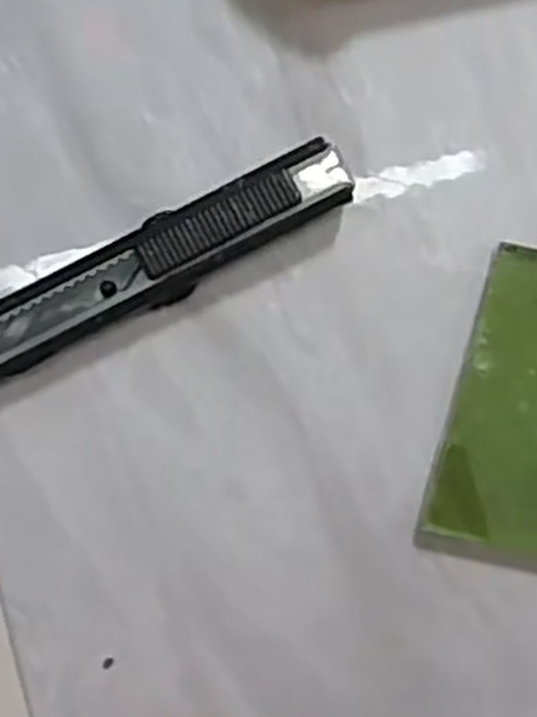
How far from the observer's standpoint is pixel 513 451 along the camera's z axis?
8.13 inches

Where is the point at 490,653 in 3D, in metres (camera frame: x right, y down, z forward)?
(0.048, 0.064, 0.211)

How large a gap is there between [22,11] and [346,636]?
15.3 cm

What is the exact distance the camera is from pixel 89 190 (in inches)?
8.12

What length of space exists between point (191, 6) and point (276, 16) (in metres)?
0.019

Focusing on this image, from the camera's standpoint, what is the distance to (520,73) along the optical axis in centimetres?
21.1

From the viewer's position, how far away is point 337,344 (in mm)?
210

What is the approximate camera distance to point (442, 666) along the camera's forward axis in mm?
211

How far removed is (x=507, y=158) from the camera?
0.692 feet

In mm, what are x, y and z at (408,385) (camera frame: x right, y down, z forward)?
(31, 6, 211)

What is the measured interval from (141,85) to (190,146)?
17mm

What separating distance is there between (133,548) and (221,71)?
10.6 cm

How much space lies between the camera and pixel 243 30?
0.683ft

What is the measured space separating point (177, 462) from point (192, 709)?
0.052m

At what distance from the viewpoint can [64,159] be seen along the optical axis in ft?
0.677

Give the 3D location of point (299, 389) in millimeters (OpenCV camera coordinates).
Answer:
(7, 6, 210)

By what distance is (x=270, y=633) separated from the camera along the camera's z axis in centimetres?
20.8

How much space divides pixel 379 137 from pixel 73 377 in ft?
0.279
